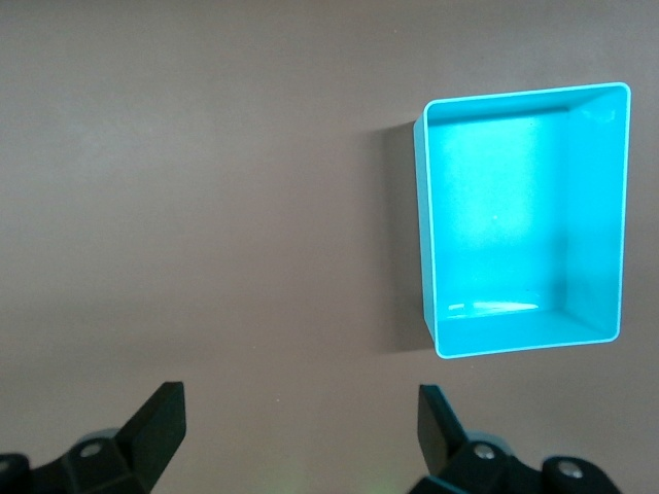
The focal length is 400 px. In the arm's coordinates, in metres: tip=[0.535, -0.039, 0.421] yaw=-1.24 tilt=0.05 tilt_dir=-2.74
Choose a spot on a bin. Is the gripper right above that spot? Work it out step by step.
Bin: pixel (424, 236)
Where the gripper would land: (320, 241)
Gap right in the image ≈ 0.143 m
Gap up in the image ≈ 0.012 m
Image right, in the arm's axes = (cos(yaw), sin(yaw)) = (cos(-1.24), sin(-1.24)) = (0.325, -0.946)
Image up, in the arm's axes = (-sin(yaw), cos(yaw)) = (0.946, 0.325)
Move = gap right × image right + gap up × image up = 0.143 × (0.325, -0.946) + 0.012 × (0.946, 0.325) = (0.058, -0.131) m
New position = tip + move = (0.535, -0.039) + (0.058, -0.131) = (0.593, -0.170) m
Distance to move = √(0.058² + (-0.131)²) = 0.143 m
Lined up (within 0.02 m)? 0.143 ≥ 0.02, so no
